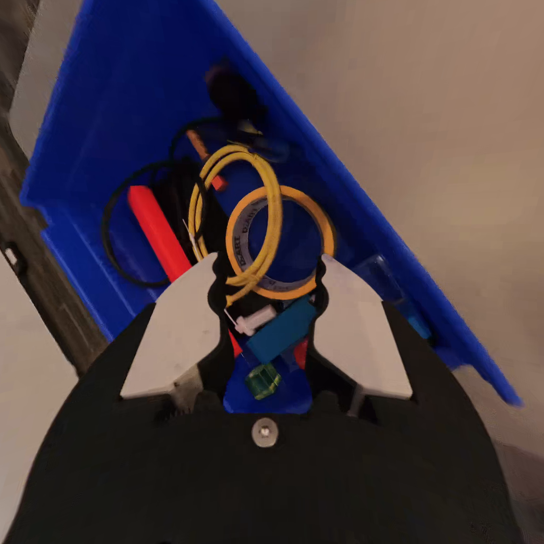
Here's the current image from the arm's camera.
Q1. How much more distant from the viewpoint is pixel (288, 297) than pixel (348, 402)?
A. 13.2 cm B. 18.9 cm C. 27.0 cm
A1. A

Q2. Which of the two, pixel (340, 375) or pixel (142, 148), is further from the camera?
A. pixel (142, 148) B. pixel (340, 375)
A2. A

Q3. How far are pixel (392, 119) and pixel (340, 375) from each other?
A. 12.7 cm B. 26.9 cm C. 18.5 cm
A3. C

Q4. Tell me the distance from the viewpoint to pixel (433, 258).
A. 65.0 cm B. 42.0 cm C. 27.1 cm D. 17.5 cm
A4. D

